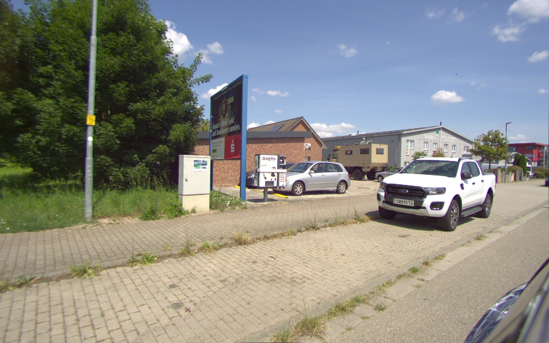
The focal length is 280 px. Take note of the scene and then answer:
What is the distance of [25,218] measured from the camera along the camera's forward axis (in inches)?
214

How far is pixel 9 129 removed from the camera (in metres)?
10.2

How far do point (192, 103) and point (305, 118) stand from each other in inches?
798

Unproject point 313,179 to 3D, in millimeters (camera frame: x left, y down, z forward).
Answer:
(-1829, 456, 12222)

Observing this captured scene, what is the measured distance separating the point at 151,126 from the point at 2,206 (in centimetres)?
577

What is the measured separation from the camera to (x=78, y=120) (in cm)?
996

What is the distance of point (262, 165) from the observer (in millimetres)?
9174

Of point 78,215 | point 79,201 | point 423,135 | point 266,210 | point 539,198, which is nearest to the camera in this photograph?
point 78,215

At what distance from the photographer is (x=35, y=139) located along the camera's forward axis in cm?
1035

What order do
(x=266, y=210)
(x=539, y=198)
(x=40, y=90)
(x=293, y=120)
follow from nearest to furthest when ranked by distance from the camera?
(x=266, y=210), (x=40, y=90), (x=539, y=198), (x=293, y=120)

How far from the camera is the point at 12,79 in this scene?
31.5 feet

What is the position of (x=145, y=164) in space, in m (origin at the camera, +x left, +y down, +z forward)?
(5.27, -0.16, 11.95)

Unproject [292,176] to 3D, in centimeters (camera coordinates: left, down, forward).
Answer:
(-90, 34, 1179)

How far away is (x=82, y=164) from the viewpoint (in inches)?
426

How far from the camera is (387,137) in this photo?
42892 millimetres

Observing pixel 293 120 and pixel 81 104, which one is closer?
pixel 81 104

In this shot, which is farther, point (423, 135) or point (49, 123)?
point (423, 135)

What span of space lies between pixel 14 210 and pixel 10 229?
46.7 inches

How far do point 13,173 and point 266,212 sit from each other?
32.8 metres

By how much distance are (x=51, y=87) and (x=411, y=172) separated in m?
13.2

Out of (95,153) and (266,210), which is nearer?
(266,210)

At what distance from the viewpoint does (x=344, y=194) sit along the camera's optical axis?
1276 cm

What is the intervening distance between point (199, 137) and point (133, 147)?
3130 millimetres
